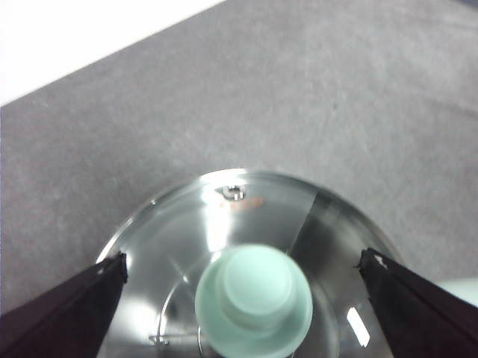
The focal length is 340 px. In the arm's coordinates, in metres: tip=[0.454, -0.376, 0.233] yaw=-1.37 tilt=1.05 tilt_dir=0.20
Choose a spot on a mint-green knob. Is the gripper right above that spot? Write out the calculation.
Mint-green knob: at (255, 300)
Spot straight below the gripper: (247, 268)
Error right in the image ≈ 0.003 m
Error up in the image ≈ -0.010 m
Image right, in the arm's axes = (cos(yaw), sin(yaw)) = (cos(-1.37), sin(-1.37)) = (0.199, -0.980)
Image up, in the arm's axes = (-sin(yaw), cos(yaw)) = (0.980, 0.199)
Move = error right × image right + error up × image up = 0.003 × (0.199, -0.980) + (-0.010) × (0.980, 0.199) = (-0.009, -0.005) m
Target = tip + move = (0.454, -0.376) + (-0.009, -0.005) = (0.445, -0.381) m
Distance to move = √((-0.009)² + (-0.005)²) = 0.010 m
Lined up (within 0.02 m)? 0.010 < 0.02, so yes
